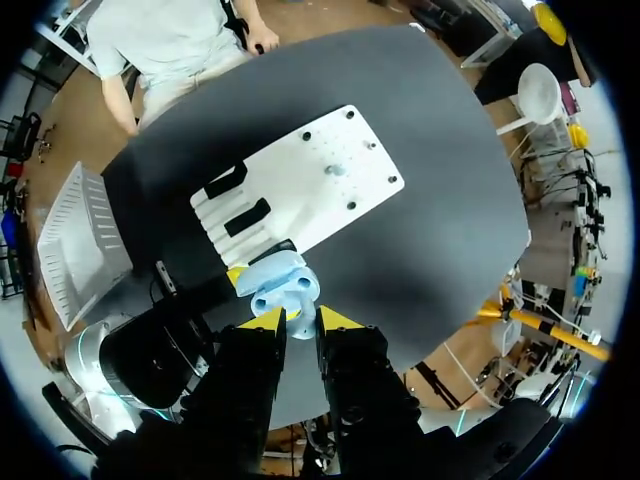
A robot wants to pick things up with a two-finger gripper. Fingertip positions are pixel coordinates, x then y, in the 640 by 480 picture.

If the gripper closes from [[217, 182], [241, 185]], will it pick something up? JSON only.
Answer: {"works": false, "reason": "too_narrow"}

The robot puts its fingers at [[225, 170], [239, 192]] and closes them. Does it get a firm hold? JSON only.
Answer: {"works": true}

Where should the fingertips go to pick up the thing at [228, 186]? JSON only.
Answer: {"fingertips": [[223, 171], [236, 195]]}

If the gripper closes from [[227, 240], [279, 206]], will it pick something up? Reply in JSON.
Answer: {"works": true}

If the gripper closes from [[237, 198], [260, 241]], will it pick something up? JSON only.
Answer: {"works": true}

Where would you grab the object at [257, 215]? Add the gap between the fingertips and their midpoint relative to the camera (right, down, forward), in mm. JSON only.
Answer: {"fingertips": [[241, 205], [258, 231]], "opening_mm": 43, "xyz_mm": [-80, -20, 283]}

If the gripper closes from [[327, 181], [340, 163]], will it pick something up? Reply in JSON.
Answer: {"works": true}

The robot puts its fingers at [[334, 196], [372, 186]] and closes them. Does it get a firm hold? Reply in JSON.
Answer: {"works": false, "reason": "misses"}

